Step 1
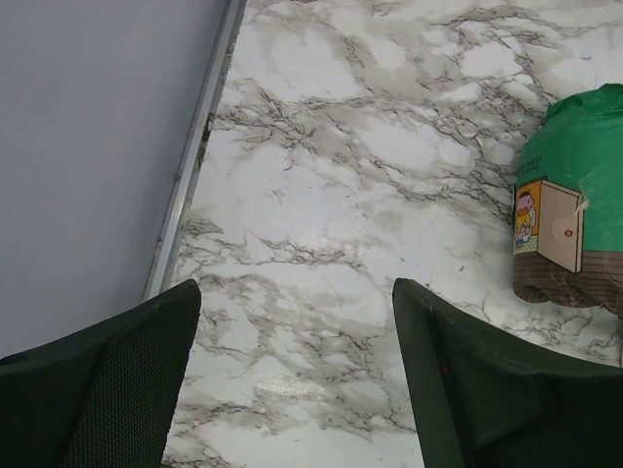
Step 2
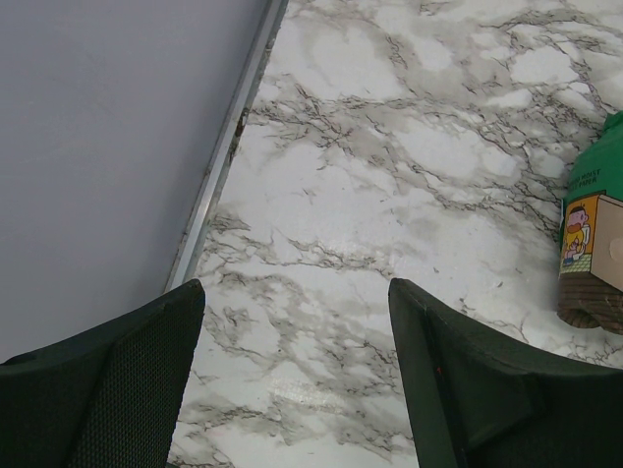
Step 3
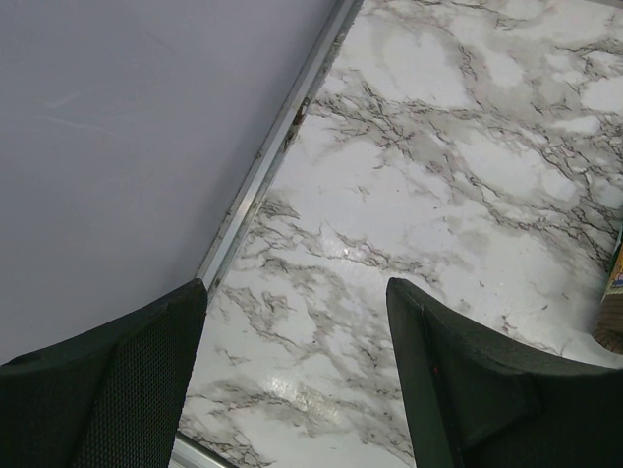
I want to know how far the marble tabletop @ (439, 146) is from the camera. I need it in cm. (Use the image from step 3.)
37.1 cm
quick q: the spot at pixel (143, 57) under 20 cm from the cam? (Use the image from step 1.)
no
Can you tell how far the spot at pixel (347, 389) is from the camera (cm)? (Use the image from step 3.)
33.8 cm
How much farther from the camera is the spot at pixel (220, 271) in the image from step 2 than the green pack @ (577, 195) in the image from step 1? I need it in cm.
10.3 cm
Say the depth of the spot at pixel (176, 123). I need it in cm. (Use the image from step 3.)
26.7 cm
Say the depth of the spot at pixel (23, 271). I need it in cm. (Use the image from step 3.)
20.4 cm
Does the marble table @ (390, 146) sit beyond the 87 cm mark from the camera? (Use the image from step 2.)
no
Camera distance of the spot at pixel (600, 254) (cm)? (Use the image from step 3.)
33.1 cm
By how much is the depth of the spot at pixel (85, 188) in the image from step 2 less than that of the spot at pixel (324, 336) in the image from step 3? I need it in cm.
8.5 cm
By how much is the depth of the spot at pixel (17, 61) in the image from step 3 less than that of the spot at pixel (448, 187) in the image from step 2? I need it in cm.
19.4 cm
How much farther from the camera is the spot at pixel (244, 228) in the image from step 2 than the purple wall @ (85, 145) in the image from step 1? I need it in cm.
9.0 cm
